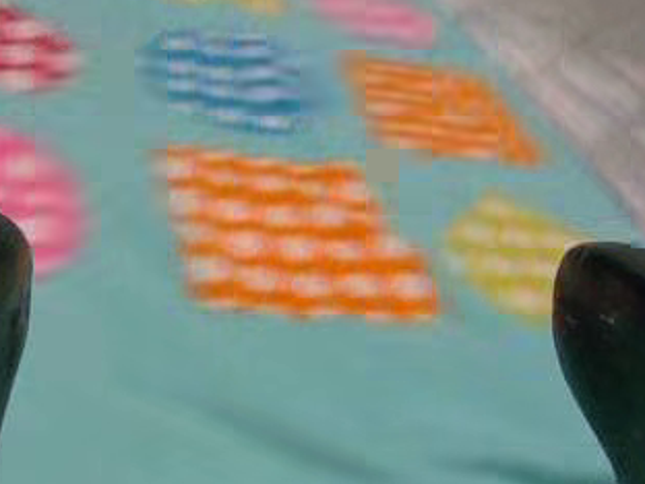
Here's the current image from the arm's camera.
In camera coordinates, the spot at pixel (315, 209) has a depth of 0.495 m.
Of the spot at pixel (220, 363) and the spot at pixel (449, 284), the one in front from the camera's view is the spot at pixel (220, 363).
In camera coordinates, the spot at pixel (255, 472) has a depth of 0.333 m.
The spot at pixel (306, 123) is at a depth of 0.577 m.
